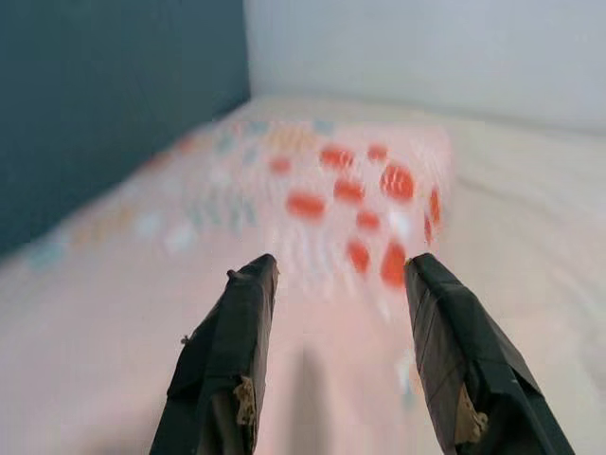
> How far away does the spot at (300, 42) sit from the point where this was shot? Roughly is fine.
About 832 millimeters.
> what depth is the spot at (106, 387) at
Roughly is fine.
About 187 millimeters.
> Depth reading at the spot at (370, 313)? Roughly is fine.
About 245 millimeters.
